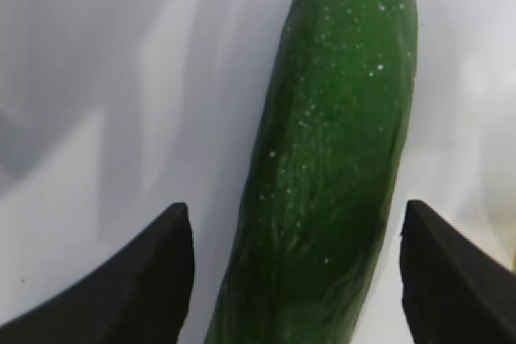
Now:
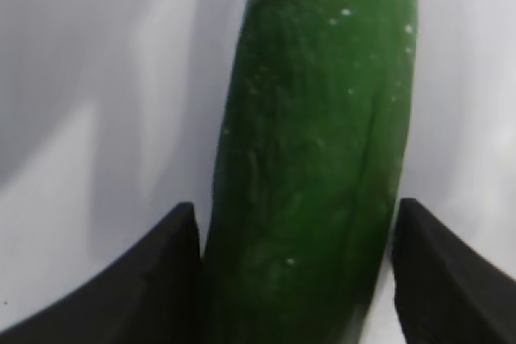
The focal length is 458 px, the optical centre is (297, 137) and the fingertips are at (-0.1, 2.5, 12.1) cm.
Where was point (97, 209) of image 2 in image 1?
[103, 201]
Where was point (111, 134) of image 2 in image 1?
[116, 137]
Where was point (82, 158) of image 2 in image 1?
[90, 158]
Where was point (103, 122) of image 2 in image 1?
[109, 126]
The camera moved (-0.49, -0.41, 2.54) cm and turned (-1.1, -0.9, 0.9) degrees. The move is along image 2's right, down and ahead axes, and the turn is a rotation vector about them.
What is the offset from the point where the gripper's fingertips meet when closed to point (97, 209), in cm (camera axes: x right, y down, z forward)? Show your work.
Same point in image 1: (103, 201)
Lens distortion: small
Without the rotation = (103, 201) rotated by (1.1, 0.9, -0.9) degrees = (113, 195)
Parallax in x = 113 - 97 = 16 px
Pixels from centre = 113 - 297 = -184 px
Depth = (focal length * move right - pixels from centre * move ahead) / parallax = (458 * (-0.49) - (-184) * 2.54) / 16 = (-224.42 - (-467.36)) / 16 = 242.94 / 16 = 15.2 cm
Right of the camera = (x - centre x) * depth / focal length = (97 - 297) * 15.2 / 458 = -6.6 cm
Down from the camera = (y - centre y) * depth / focal length = (209 - 137) * 15.2 / 458 = 2.4 cm
Offset = (right, down, depth) - fingertips = (-6.6, 2.4, 15.2) - (-0.1, 2.5, 12.1) = (-6.5, -0.1, 3.1) cm
Is that point where the fingertips would close? no
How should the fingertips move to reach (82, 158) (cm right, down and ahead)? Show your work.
Same point in image 1: (90, 158)
Lens distortion: small
Without the rotation = (90, 158) rotated by (1.1, 0.9, -0.9) degrees = (99, 152)
Parallax in x = 99 - 82 = 17 px
Pixels from centre = 99 - 297 = -198 px
Depth = (focal length * move right - pixels from centre * move ahead) / parallax = (458 * (-0.49) - (-198) * 2.54) / 17 = (-224.42 - (-502.92)) / 17 = 278.5 / 17 = 16.4 cm
Right of the camera = (x - centre x) * depth / focal length = (82 - 297) * 16.4 / 458 = -7.7 cm
Down from the camera = (y - centre y) * depth / focal length = (158 - 137) * 16.4 / 458 = 0.8 cm
Offset = (right, down, depth) - fingertips = (-7.7, 0.8, 16.4) - (-0.1, 2.5, 12.1) = (-7.6, -1.7, 4.3) cm
Is that point where the fingertips would close? no
